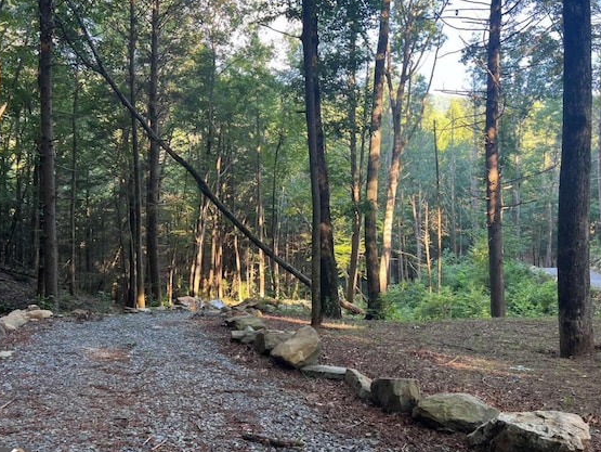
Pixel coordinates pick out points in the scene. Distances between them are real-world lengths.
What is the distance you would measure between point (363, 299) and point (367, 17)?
50.8 feet

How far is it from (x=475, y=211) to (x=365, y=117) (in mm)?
26382

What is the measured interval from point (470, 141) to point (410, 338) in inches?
1768

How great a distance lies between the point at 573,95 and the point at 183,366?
6600 mm

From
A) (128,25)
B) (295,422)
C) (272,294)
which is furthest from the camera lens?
(272,294)

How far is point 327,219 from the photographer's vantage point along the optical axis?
9360 mm

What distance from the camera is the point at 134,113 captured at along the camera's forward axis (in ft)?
27.3

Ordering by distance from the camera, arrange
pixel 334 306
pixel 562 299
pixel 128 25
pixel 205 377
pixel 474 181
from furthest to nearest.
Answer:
pixel 474 181
pixel 128 25
pixel 334 306
pixel 562 299
pixel 205 377

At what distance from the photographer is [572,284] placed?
20.5ft

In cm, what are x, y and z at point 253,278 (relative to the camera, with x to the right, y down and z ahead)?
(-314, 349, 2948)

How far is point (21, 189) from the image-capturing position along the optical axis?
2127cm

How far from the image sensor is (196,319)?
32.2 feet

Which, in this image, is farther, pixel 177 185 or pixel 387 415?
pixel 177 185

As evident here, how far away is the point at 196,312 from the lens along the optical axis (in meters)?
11.3

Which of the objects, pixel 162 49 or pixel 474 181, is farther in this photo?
pixel 474 181

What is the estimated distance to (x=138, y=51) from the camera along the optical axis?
15560 mm

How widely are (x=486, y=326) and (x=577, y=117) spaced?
182 inches

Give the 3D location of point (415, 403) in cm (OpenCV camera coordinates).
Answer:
(101, 156, 389)

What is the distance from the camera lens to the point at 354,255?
13314 millimetres

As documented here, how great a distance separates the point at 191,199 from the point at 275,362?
21.5 metres

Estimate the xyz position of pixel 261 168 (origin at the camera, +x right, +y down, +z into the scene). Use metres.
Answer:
(-2.24, -3.31, 24.96)

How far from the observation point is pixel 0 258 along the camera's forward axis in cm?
2090
